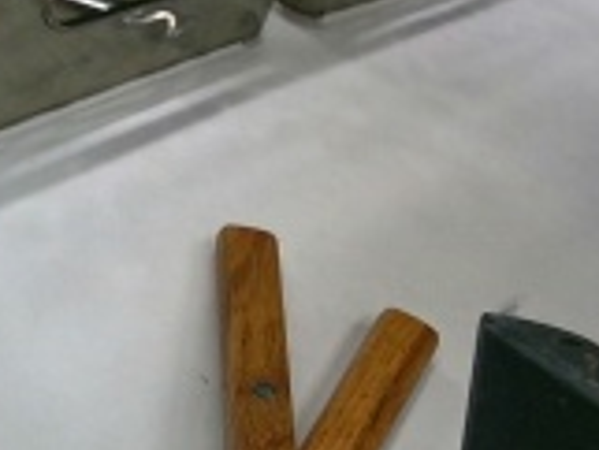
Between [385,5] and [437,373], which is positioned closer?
[437,373]

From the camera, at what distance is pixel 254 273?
20.0cm

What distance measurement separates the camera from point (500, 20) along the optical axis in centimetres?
39.4

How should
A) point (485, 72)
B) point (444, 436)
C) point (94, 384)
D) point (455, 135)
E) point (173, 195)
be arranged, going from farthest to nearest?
point (485, 72) → point (455, 135) → point (173, 195) → point (444, 436) → point (94, 384)

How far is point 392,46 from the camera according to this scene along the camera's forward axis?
0.34 m

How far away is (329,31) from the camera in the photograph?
33.4cm

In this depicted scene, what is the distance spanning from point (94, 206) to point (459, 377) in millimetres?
106

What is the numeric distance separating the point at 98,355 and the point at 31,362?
16 millimetres

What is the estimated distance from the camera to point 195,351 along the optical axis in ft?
0.63

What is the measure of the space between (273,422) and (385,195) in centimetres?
11.8

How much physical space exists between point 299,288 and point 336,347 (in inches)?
0.81

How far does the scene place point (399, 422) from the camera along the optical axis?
0.20m

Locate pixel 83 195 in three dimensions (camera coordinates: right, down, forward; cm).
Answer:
(-5.9, -0.8, 21.8)

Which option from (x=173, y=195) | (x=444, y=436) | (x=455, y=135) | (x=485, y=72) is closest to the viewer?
(x=444, y=436)

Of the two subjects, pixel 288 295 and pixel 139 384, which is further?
pixel 288 295

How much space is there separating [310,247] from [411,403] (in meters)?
0.05

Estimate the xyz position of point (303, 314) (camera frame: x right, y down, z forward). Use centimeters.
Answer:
(0.0, 2.3, 21.3)

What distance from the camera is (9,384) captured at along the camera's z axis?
6.50 inches

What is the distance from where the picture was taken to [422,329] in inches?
8.20

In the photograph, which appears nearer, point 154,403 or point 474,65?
point 154,403

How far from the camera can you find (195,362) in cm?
18.8

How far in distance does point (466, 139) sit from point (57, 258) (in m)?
0.17

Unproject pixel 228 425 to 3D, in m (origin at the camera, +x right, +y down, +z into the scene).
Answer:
(-0.014, 0.041, 0.164)
